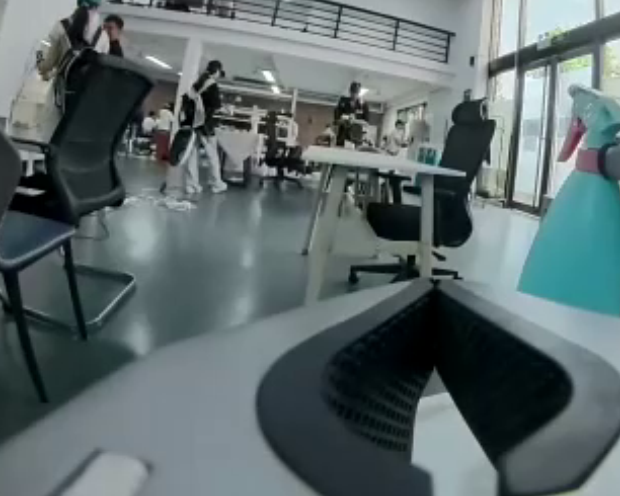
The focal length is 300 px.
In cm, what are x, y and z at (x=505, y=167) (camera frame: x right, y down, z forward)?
(291.0, -109.7, 392.2)

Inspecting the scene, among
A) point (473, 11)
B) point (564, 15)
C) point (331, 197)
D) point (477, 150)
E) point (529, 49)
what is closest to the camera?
point (331, 197)

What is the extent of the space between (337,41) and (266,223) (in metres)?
4.028

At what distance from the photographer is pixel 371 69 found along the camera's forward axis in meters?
5.014

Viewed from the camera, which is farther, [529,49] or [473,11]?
[473,11]

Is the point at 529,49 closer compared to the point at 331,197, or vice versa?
the point at 331,197

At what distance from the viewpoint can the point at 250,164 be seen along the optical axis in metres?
4.130

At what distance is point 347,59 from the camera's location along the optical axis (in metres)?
4.958

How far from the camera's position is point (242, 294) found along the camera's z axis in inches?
65.48

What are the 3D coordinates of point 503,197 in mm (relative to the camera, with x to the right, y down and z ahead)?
(2886, -627, 4052)

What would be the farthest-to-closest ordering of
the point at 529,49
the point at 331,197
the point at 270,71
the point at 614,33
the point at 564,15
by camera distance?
the point at 270,71 > the point at 529,49 > the point at 564,15 > the point at 614,33 > the point at 331,197

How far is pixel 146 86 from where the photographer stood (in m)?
1.243

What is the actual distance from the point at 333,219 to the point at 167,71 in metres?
7.444

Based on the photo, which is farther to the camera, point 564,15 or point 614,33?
point 564,15

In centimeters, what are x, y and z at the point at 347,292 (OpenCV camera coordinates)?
(18.8, 23.6, 169.4)

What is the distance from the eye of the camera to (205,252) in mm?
2121

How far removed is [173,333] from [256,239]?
1166 millimetres

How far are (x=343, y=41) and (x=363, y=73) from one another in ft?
2.718

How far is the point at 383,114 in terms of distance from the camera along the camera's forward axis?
22.683 ft

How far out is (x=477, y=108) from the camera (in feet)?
4.183

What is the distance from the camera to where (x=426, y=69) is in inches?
194.11

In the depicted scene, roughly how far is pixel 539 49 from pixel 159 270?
4826 millimetres

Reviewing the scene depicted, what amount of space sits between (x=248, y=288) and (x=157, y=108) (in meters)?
7.120
